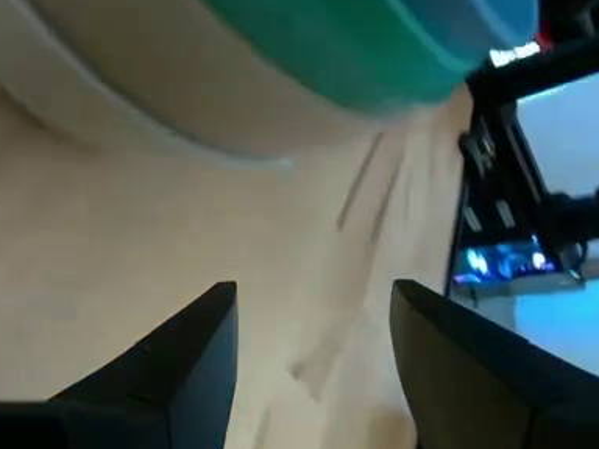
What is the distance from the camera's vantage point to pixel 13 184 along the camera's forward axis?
0.16 meters

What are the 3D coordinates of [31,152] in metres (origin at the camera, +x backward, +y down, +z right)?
(-0.164, -0.025, -0.092)

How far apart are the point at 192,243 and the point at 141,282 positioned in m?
0.03

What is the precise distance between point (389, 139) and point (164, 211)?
0.25 meters

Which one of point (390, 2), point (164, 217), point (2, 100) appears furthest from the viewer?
point (164, 217)

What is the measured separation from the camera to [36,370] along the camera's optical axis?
0.15 metres

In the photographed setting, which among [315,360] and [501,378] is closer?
[501,378]

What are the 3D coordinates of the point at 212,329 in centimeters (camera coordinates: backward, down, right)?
(-7.7, 1.6, -1.4)

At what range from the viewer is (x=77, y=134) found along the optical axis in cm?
17.4

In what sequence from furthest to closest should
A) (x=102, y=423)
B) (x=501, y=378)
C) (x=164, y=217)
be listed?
(x=164, y=217) → (x=501, y=378) → (x=102, y=423)

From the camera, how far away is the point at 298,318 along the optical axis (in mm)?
269

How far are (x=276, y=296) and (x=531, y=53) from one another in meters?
0.50

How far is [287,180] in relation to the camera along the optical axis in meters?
0.28

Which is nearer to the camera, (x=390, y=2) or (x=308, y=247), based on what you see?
(x=390, y=2)

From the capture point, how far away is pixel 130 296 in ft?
0.61

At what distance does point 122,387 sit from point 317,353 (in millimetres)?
226

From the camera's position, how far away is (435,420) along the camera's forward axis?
0.262ft

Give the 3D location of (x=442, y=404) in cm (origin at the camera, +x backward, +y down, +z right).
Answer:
(-7.7, 2.7, 2.1)

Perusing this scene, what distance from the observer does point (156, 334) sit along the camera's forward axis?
7.6 centimetres

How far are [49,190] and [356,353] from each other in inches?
8.13

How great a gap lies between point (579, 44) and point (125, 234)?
1.872 ft

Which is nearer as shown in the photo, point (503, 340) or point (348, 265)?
point (503, 340)

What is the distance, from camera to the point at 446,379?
0.251ft
